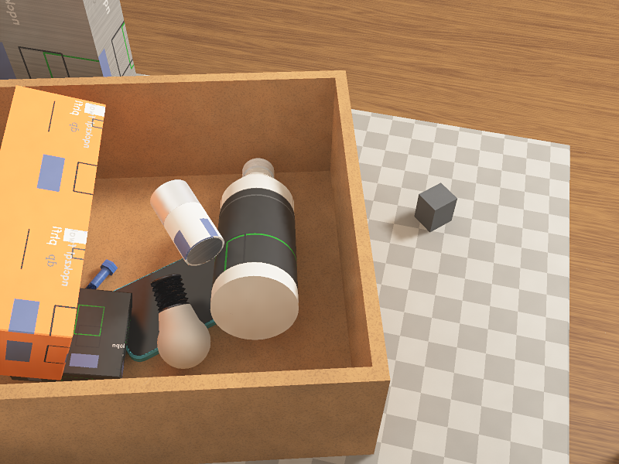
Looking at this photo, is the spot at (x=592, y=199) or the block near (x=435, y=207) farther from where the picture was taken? the spot at (x=592, y=199)
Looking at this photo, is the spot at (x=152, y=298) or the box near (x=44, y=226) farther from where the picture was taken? the spot at (x=152, y=298)
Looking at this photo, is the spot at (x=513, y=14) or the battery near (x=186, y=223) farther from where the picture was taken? the spot at (x=513, y=14)
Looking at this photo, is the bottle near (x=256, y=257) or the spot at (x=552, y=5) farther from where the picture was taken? the spot at (x=552, y=5)
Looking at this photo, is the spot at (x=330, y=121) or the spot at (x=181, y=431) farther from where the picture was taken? the spot at (x=330, y=121)
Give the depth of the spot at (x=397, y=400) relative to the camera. 0.553 metres
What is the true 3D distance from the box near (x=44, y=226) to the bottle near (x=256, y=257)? 0.150 metres
